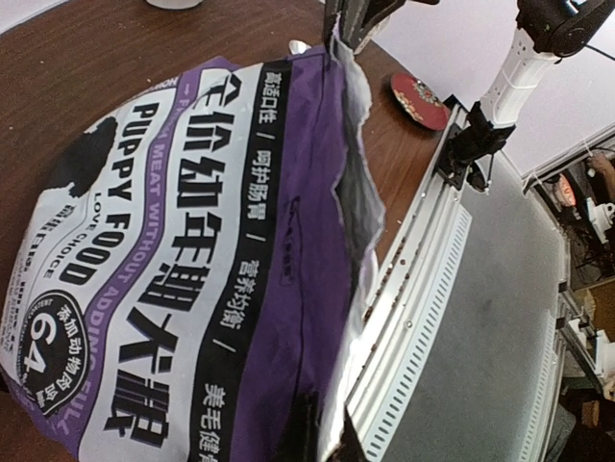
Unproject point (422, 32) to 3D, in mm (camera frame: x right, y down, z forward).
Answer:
(255, -501, 640)

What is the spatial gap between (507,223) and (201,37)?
2.342 feet

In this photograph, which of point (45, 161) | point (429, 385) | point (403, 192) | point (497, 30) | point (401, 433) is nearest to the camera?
point (45, 161)

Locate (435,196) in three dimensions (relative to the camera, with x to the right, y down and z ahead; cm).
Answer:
(21.1, -7.8, 54.2)

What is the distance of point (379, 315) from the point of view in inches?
15.92

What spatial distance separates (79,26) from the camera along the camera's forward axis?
1.119ft

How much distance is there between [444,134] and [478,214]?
7.49 inches

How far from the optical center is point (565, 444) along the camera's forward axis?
0.59 meters

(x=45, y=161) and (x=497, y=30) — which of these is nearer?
(x=45, y=161)

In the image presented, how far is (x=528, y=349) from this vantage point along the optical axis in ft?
1.75

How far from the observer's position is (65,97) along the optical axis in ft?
1.00

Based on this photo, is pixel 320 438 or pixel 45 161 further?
pixel 45 161

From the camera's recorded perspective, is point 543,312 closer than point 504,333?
No

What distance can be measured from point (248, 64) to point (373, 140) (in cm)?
24.1

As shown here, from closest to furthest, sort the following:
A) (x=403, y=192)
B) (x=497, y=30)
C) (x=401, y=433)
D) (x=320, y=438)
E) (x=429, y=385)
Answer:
(x=320, y=438) → (x=401, y=433) → (x=429, y=385) → (x=403, y=192) → (x=497, y=30)

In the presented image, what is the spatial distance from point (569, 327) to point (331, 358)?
2.739 ft

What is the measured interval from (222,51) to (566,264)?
3.298 feet

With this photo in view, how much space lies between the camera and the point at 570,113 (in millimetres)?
573

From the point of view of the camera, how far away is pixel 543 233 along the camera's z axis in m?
0.73

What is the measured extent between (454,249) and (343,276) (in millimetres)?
483

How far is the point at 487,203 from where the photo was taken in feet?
2.05

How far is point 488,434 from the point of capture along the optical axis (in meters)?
0.42

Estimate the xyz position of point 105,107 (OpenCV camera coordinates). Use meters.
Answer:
(-0.269, -0.170, 0.328)
